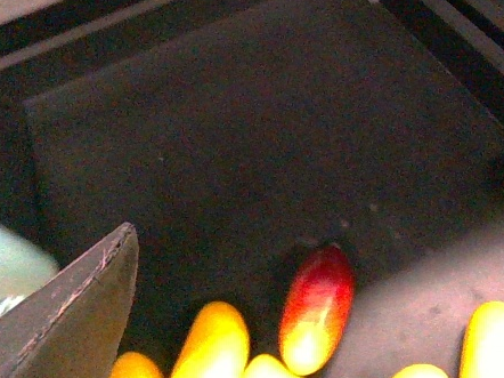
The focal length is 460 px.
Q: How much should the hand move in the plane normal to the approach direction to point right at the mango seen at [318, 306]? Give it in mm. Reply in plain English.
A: To center the mango seen at [318, 306] on the tool axis, the gripper moves 20 millimetres to the right and 262 millimetres down.
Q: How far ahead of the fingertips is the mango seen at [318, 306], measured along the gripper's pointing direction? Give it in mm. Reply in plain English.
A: Depth-wise, along the approach, the mango seen at [318, 306] lies in front of the fingers by 202 millimetres.
